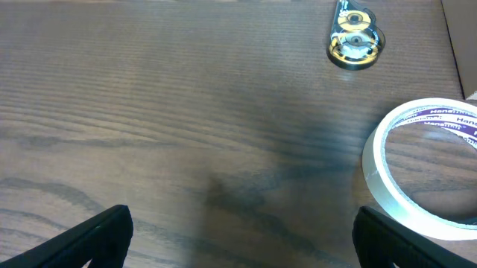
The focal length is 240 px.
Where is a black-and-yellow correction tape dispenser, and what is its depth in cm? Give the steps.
Pixel: (356, 37)
Opposite edges: (331, 30), (384, 42)
Span in pixels = sqrt((384 - 331)^2 + (42 - 30)^2) = 54 px
Physical span: about 4.8 cm
Distance from the camera = focal length * physical span / span in pixels = 240 * 4.8 / 54 = 21.3 cm
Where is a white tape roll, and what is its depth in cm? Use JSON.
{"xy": [448, 114], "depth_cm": 16.8}
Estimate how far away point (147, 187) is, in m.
0.19
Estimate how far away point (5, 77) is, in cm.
27.0
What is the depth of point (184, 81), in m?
0.23
